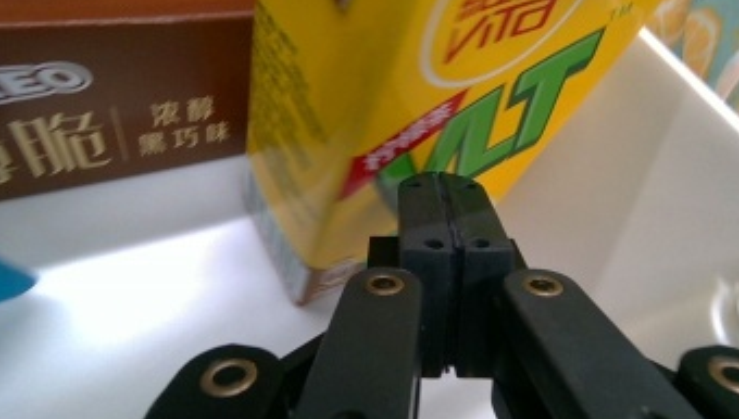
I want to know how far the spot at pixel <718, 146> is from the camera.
In camera coordinates, the spot at pixel <718, 146> has a depth of 9.3 cm.
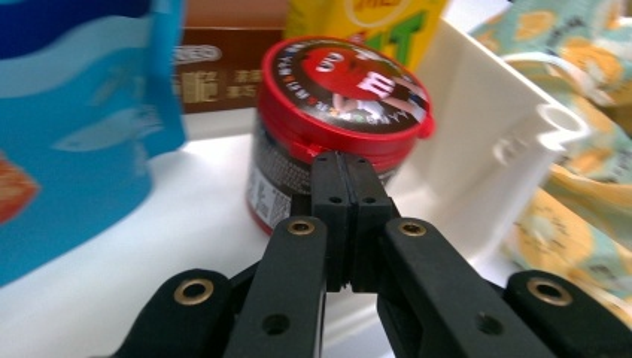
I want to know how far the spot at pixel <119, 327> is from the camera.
In camera coordinates, the spot at pixel <119, 327> has a depth of 11.5 cm.
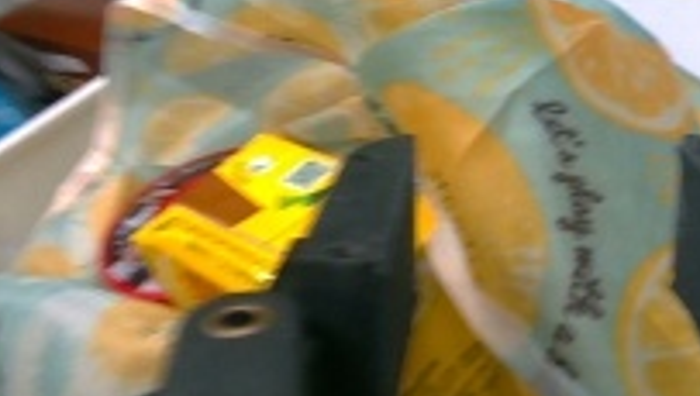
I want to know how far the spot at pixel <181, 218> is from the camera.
In camera coordinates, the spot at pixel <181, 218> has a depth of 17.0 cm.
